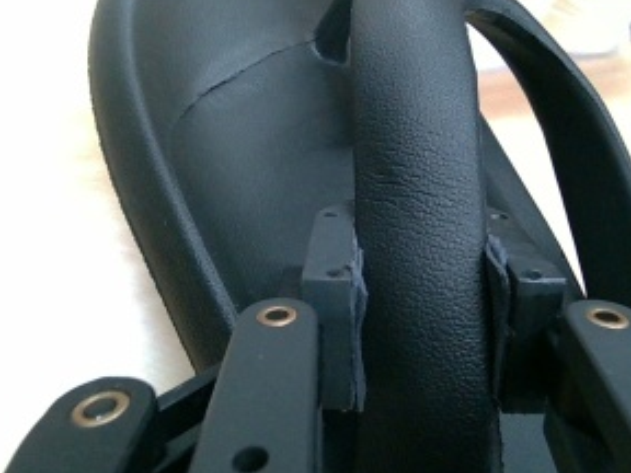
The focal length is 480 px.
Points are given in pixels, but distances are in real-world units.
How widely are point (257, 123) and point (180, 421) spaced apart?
0.274 ft

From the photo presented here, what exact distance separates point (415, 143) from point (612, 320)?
0.04 m

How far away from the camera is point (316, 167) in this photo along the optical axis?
5.22 inches

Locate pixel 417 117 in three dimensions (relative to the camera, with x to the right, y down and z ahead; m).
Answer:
(0.018, -0.021, 0.084)

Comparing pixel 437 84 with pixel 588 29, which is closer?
pixel 437 84

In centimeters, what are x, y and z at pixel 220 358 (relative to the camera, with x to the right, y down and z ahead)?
(-1.8, 2.3, 9.1)

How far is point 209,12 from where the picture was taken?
0.412 feet

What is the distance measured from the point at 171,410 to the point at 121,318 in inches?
4.24

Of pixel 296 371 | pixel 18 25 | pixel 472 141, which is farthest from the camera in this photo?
pixel 18 25

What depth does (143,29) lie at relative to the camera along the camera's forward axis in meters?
0.11

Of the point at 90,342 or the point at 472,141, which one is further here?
the point at 90,342

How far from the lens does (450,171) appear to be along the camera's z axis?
0.08 meters

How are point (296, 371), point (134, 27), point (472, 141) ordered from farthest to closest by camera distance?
point (134, 27), point (472, 141), point (296, 371)

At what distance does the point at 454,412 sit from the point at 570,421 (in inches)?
0.78

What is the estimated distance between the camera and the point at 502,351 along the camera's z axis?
0.08 m

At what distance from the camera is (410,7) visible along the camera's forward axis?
0.285 ft

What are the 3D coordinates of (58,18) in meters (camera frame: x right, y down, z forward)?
(-0.104, -0.089, 0.203)

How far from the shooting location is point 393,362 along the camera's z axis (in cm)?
8.2

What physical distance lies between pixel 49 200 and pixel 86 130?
0.03 metres

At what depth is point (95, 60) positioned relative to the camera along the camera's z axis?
0.10m

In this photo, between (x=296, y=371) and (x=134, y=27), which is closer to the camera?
(x=296, y=371)

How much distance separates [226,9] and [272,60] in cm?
1.8

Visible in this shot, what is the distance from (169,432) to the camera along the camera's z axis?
0.07m
